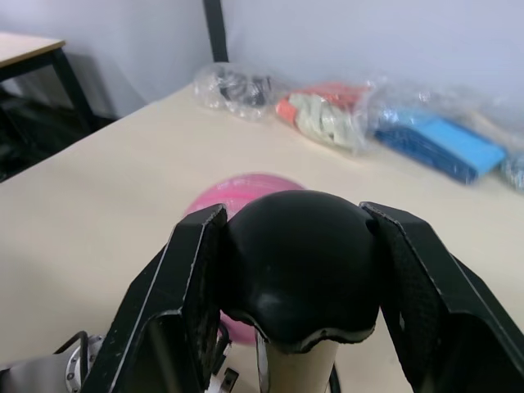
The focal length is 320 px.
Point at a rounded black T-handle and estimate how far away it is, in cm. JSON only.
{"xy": [299, 250], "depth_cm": 7.3}
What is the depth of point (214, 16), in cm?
96.8
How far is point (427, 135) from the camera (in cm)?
54.7
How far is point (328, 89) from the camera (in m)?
0.69
